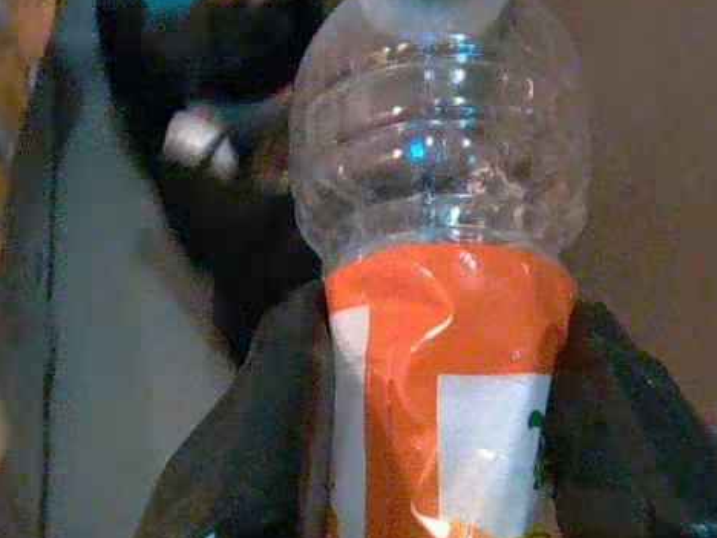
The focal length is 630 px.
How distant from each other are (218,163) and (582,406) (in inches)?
30.45

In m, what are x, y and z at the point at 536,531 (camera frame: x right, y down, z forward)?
(0.023, 0.034, 0.080)

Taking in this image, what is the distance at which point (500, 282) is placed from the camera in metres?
0.08

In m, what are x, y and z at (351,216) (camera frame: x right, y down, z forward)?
(-0.001, -0.008, 0.096)

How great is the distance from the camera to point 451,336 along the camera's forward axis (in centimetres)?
8.2

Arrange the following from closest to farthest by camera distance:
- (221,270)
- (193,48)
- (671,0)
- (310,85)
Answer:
(310,85)
(671,0)
(221,270)
(193,48)

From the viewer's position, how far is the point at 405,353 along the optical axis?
82mm

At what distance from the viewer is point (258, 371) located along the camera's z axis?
0.08 metres

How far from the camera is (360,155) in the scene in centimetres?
9.4

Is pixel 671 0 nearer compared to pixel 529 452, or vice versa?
pixel 529 452

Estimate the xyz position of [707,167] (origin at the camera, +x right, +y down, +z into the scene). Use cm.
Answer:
(29.3, -8.5, 51.2)

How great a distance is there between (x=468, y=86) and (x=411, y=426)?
0.161 ft

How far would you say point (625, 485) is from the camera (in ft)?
0.21

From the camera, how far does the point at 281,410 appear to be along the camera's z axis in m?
0.07

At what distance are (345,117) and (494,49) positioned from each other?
2.5cm

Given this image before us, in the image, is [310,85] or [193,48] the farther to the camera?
[193,48]

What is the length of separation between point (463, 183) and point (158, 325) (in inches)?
37.66

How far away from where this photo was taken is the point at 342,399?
0.09 metres

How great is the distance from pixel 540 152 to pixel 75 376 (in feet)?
3.12

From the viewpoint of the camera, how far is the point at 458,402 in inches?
3.17

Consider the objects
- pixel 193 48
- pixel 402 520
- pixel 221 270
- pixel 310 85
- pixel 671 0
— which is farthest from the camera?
pixel 193 48

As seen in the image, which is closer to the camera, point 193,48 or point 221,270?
point 221,270

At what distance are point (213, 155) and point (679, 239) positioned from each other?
562mm
